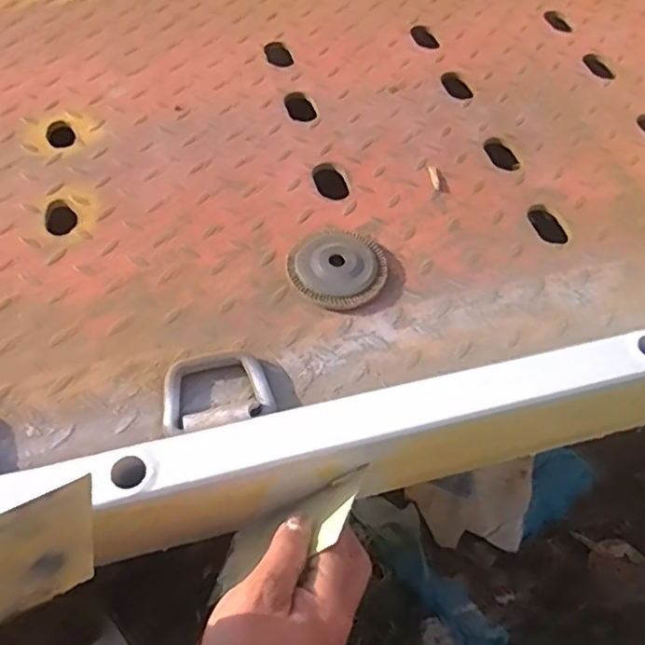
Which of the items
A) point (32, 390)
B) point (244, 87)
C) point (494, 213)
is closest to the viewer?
point (32, 390)

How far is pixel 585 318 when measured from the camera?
1.808 feet

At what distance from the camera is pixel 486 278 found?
0.575 metres

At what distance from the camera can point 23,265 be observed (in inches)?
21.95

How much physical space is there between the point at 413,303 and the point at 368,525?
40.69 inches

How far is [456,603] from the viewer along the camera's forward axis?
1343mm

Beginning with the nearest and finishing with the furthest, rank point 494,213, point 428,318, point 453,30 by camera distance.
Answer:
point 428,318 → point 494,213 → point 453,30

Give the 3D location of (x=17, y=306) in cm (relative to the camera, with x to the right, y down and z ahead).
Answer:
(-26.7, -1.4, 53.1)

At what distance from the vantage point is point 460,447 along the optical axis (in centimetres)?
48.0

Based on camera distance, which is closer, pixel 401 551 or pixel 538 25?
pixel 538 25

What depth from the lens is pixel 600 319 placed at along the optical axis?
551mm

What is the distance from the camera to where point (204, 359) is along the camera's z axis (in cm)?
49.8

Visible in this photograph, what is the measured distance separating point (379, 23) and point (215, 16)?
220mm

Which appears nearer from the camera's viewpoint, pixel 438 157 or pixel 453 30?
pixel 438 157

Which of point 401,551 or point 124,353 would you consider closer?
point 124,353

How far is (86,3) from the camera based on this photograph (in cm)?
81.7

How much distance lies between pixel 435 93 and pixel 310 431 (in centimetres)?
49.5

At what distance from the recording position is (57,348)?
50.7 cm

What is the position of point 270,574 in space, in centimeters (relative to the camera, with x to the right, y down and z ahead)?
(-3.1, 15.2, 36.4)

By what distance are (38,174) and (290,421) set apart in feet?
1.324

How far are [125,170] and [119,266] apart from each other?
130mm

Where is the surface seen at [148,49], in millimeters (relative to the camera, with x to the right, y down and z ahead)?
(-216, -339, 755)

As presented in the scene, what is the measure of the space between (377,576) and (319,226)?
0.990 metres
